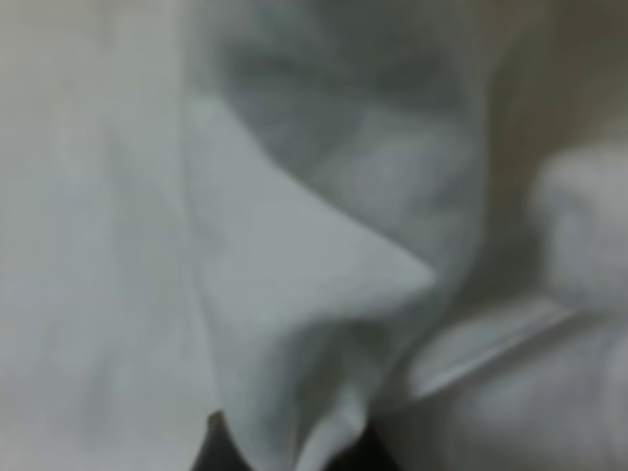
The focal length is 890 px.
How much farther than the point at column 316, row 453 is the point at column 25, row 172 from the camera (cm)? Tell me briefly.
About 7.8 centimetres.

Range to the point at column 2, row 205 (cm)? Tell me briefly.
Maybe 18.1 centimetres.

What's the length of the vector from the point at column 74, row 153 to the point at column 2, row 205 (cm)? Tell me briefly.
They're about 1.9 centimetres apart.

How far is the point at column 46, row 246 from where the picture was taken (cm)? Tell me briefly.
Depth: 17.9 centimetres.

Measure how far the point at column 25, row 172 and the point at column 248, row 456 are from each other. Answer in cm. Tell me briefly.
10.1 centimetres or so.

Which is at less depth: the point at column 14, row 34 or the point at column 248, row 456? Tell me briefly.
That's the point at column 248, row 456.

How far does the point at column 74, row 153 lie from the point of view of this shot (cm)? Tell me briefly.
17.9 centimetres from the camera.

